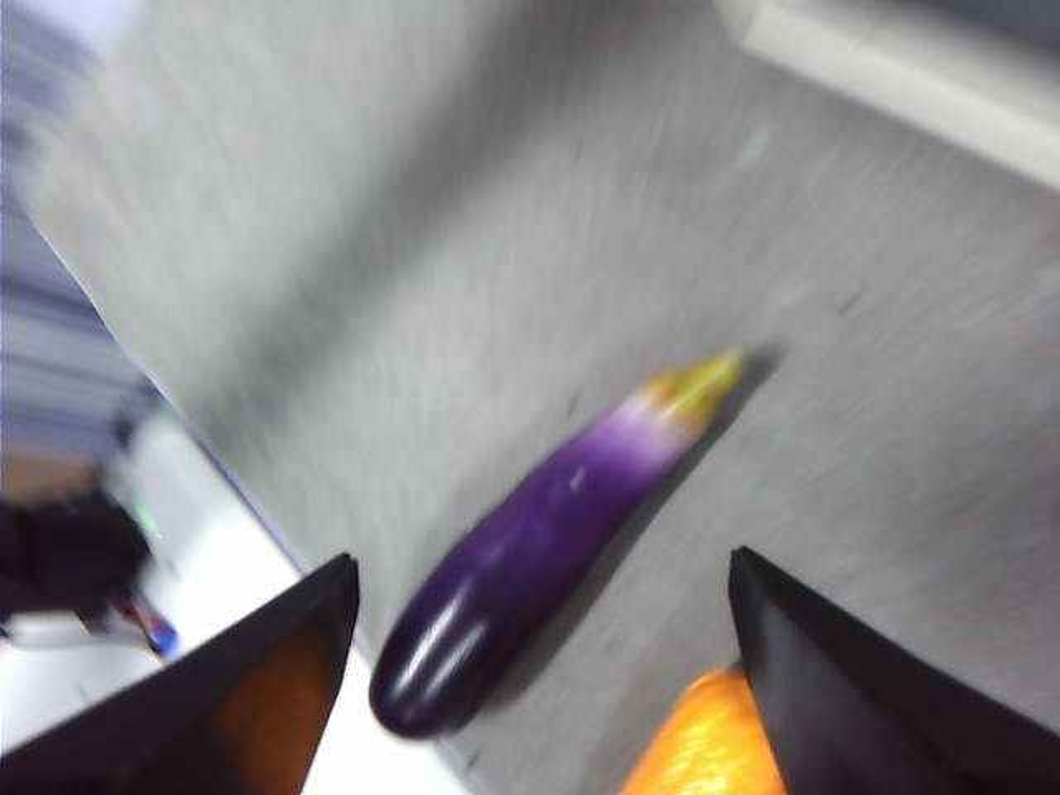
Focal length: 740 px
the eggplant compared to the corn, nearer: The corn.
width across the eggplant: 0.043 metres.
real length of the eggplant: 0.186 metres.
